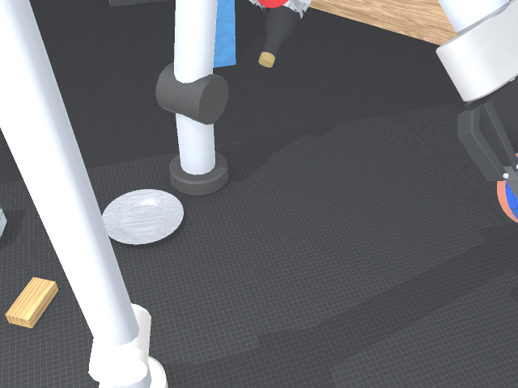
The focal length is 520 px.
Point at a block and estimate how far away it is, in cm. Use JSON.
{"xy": [31, 302], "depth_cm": 75.5}
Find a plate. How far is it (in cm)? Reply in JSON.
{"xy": [142, 217], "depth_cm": 92.0}
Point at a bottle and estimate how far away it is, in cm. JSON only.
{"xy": [277, 31], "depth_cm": 103.2}
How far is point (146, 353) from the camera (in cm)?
57.4
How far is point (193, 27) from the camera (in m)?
0.80
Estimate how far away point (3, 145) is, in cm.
214.2
